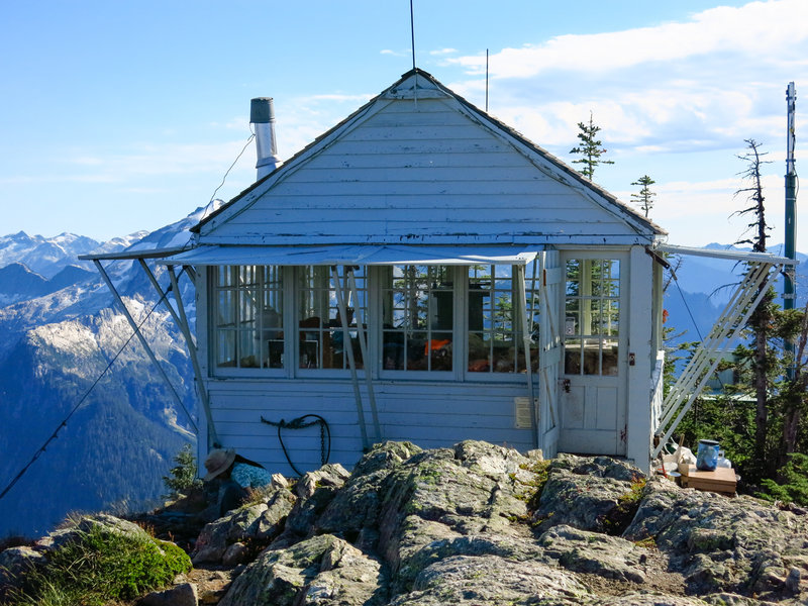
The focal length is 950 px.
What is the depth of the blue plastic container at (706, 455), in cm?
1082.0
